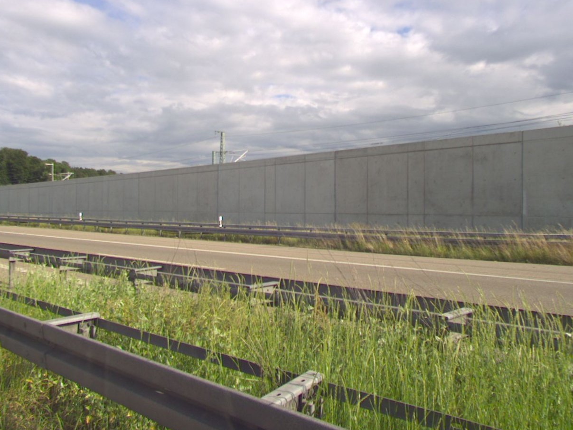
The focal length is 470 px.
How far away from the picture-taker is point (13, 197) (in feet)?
178

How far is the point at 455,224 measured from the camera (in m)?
24.2

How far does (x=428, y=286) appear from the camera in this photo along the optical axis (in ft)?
33.1

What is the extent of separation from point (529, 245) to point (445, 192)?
8211 millimetres

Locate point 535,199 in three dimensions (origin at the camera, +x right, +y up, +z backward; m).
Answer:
(11.14, 0.69, -22.05)

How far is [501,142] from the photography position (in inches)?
902

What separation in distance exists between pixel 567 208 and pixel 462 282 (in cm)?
1363

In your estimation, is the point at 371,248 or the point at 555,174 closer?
the point at 371,248

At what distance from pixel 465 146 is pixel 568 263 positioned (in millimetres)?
9436

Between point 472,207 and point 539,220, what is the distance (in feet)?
9.56

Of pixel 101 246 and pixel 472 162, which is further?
pixel 472 162

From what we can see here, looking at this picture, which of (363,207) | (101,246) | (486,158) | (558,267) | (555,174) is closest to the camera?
(558,267)

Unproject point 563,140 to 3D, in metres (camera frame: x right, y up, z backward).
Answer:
(12.00, 3.16, -21.38)

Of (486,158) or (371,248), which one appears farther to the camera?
(486,158)

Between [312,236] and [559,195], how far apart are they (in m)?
10.9

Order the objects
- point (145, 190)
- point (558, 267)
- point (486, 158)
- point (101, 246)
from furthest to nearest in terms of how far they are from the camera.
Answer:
point (145, 190), point (486, 158), point (101, 246), point (558, 267)

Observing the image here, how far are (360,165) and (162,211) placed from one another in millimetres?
18394

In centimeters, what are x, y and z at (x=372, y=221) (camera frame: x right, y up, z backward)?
(478, -35, -2695)

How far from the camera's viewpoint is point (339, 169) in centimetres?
2824

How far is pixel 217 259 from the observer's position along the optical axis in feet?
49.9

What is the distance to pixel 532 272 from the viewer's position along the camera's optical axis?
12.9 metres

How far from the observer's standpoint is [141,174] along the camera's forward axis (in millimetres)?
40304

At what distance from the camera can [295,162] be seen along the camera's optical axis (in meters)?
30.2
